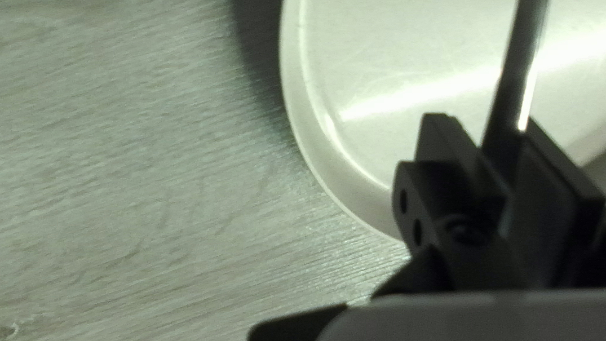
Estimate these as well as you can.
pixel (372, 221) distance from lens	29.6 centimeters
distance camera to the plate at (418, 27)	27.4 centimeters
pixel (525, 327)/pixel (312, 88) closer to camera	Pixel (525, 327)
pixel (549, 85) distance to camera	31.4 centimeters
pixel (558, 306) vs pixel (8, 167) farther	Pixel (8, 167)
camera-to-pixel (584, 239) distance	12.6 centimeters
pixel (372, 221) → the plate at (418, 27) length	9.2 centimeters
